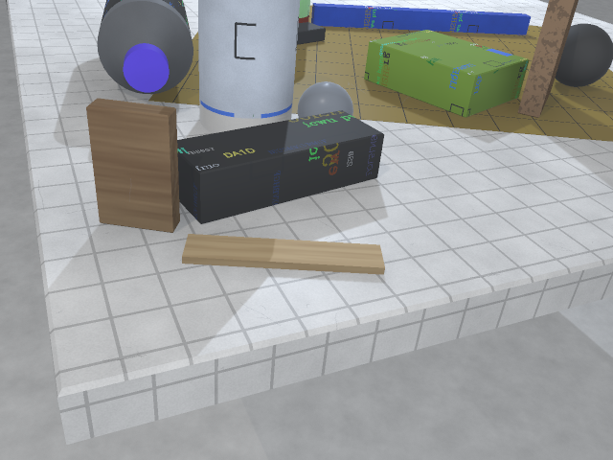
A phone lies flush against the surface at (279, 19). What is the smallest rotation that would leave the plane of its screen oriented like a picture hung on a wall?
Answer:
around 0 deg
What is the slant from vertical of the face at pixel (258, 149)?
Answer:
around 90 deg
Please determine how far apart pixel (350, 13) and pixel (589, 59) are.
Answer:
around 27.3 cm
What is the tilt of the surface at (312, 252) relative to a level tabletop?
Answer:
around 0 deg
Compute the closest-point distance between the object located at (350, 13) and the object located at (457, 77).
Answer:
around 13.7 cm
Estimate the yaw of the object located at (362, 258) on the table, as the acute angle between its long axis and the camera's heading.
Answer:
around 86 deg
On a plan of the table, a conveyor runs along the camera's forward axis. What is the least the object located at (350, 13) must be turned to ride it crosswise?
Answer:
around 9 deg
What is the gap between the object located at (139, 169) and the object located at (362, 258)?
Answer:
around 1.0 cm
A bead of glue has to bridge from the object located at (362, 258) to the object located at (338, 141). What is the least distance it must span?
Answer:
around 1.5 cm
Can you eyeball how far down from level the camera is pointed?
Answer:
around 32 deg
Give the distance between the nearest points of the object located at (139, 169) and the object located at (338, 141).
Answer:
around 0.8 cm
